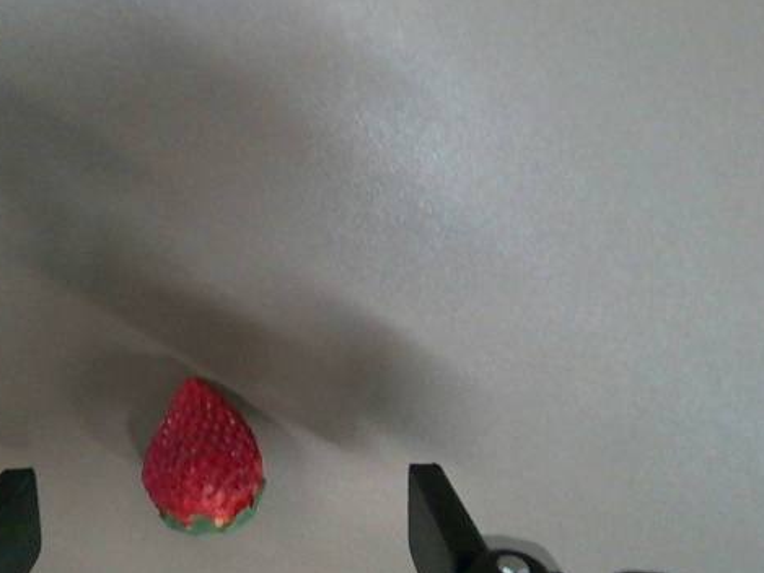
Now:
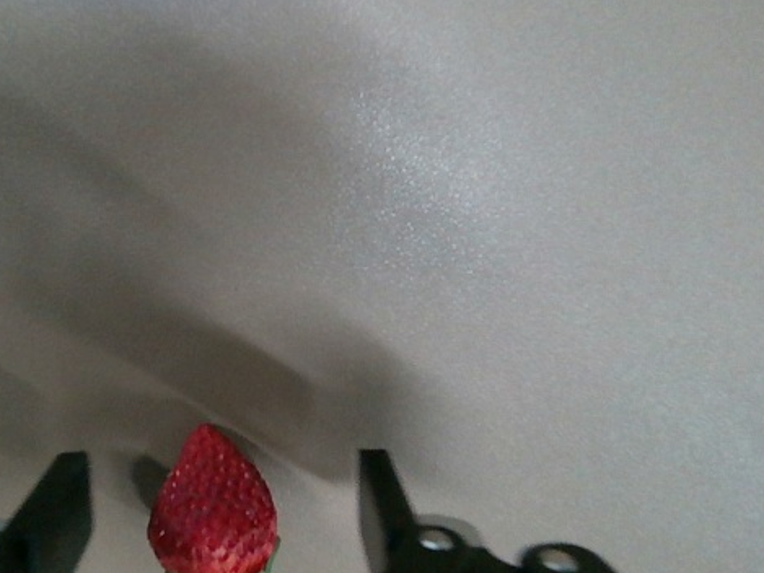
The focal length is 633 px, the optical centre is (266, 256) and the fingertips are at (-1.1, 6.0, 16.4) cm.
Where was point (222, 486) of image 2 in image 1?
[209, 431]
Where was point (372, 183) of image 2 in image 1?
[364, 170]
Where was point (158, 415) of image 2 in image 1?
[151, 370]
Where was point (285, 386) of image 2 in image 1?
[282, 355]
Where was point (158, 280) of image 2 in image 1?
[153, 251]
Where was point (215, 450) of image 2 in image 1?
[203, 399]
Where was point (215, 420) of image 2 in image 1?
[205, 375]
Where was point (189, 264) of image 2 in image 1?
[184, 238]
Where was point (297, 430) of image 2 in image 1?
[290, 392]
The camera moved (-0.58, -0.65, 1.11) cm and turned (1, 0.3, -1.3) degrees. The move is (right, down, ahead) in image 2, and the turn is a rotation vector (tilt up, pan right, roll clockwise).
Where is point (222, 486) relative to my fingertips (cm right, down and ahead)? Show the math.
In image 1: (209, 431)
Lens distortion: small
Without the rotation = (209, 431) rotated by (-1, -0.3, 1.3) degrees = (201, 442)
Parallax in y = 442 - 486 = -44 px
Pixels from centre = 442 - 256 = 186 px
Depth = (focal length * move down - pixels from centre * move ahead) / parallax = (633 * (-0.65) - 186 * 1.11) / (-44) = (-411.45 - 206.46) / (-44) = -617.91 / (-44) = 14.0 cm
Right of the camera = (x - centre x) * depth / focal length = (222 - 266) * 14.0 / 633 = -1.0 cm
Down from the camera = (y - centre y) * depth / focal length = (486 - 256) * 14.0 / 633 = 5.1 cm
Offset = (right, down, depth) - fingertips = (-1.0, 5.1, 14.0) - (-1.1, 6.0, 16.4) = (0.1, -0.9, -2.4) cm
Between the fingers? maybe
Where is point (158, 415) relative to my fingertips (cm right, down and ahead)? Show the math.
In image 1: (151, 370)
Lens distortion: small
Without the rotation = (151, 370) rotated by (-1, -0.3, 1.3) degrees = (144, 379)
Parallax in y = 379 - 415 = -36 px
Pixels from centre = 379 - 256 = 123 px
Depth = (focal length * move down - pixels from centre * move ahead) / parallax = (633 * (-0.65) - 123 * 1.11) / (-36) = (-411.45 - 136.53) / (-36) = -547.98 / (-36) = 15.2 cm
Right of the camera = (x - centre x) * depth / focal length = (158 - 266) * 15.2 / 633 = -2.6 cm
Down from the camera = (y - centre y) * depth / focal length = (415 - 256) * 15.2 / 633 = 3.8 cm
Offset = (right, down, depth) - fingertips = (-2.6, 3.8, 15.2) - (-1.1, 6.0, 16.4) = (-1.5, -2.2, -1.2) cm
Between the fingers? no
